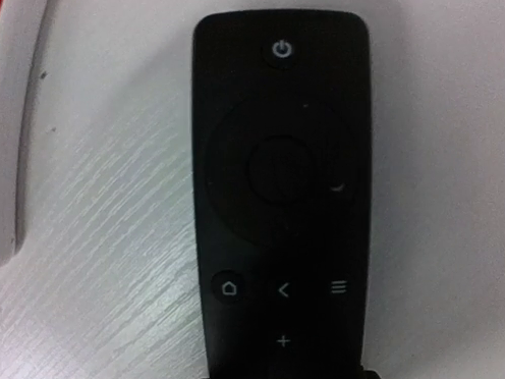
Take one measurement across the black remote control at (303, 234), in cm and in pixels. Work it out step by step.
Real size ≈ 3.6 cm
Opposite edges: (197, 234), (368, 234)
Size in pixels = 368 − 197 = 171 px
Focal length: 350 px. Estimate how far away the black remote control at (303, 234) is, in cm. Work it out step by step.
Distance from the camera = focal length × real size ÷ size in pixels = 350 × 3.6 ÷ 171 = 7.4 cm
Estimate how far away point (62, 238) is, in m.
0.086
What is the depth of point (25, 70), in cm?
7.5
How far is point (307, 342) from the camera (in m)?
0.077
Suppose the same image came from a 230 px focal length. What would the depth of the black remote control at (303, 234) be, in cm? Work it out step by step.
Distance from the camera = focal length × real size ÷ size in pixels = 230 × 3.6 ÷ 171 = 4.8 cm
